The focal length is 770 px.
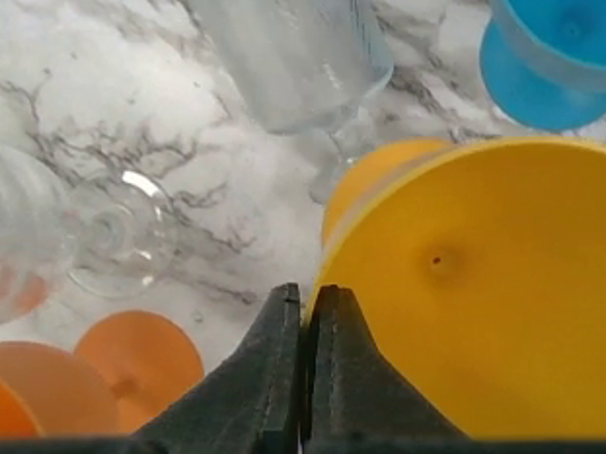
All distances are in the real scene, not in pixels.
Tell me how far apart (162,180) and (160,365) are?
9.7 centimetres

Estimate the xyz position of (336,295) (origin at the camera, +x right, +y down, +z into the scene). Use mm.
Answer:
(6, 12, 137)

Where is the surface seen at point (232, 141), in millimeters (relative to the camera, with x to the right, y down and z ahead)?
(-36, -45, 403)

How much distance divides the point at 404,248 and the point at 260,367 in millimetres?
88

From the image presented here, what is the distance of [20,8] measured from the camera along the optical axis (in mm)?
425

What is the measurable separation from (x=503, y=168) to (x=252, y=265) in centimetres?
26.2

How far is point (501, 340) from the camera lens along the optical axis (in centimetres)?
18.5

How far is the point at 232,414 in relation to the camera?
87mm

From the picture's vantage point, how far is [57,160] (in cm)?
41.9

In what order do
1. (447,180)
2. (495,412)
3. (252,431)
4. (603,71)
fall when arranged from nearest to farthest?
(252,431) → (447,180) → (495,412) → (603,71)

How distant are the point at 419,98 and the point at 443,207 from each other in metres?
0.222

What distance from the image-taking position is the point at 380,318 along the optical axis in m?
0.186

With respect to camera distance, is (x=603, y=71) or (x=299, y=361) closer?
(x=299, y=361)

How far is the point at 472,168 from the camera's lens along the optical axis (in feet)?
0.486

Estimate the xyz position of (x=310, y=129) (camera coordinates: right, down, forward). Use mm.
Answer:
(4, -50, 394)

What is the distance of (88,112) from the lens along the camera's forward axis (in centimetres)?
41.7

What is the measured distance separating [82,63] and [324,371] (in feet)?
1.171

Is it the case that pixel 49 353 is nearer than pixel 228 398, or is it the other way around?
pixel 228 398

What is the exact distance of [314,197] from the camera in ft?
1.294

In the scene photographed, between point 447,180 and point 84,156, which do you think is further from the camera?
point 84,156

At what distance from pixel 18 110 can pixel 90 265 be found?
95 mm

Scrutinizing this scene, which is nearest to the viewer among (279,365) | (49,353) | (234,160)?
(279,365)

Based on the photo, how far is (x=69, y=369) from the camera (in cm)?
29.0
